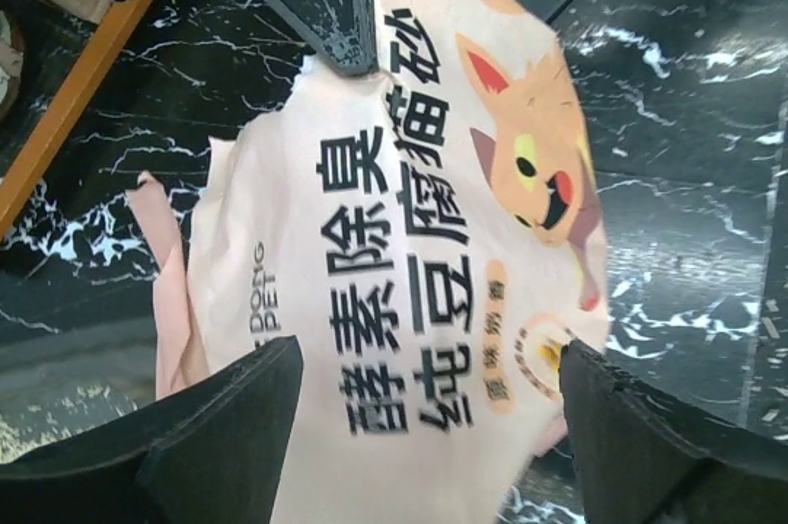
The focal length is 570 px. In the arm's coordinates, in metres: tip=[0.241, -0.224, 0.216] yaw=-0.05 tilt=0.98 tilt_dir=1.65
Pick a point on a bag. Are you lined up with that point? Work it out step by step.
Bag: pixel (401, 219)
Spot straight below the gripper: (450, 352)
Gap right in the image: about -0.015 m
Gap up in the image: about 0.044 m
Image right, in the arm's axes = (cos(yaw), sin(yaw)) = (cos(-0.05), sin(-0.05)) = (0.999, -0.050)
Image up, in the arm's axes = (-sin(yaw), cos(yaw)) = (0.050, 0.999)
Move = gap right * image right + gap up * image up = -0.015 * (0.999, -0.050) + 0.044 * (0.050, 0.999) = (-0.013, 0.045) m
New position = tip + move = (0.241, -0.224) + (-0.013, 0.045) = (0.228, -0.179) m
Distance to move = sqrt((-0.013)^2 + 0.045^2) = 0.047 m
Lined up (within 0.02 m)? 0.047 >= 0.02, so no
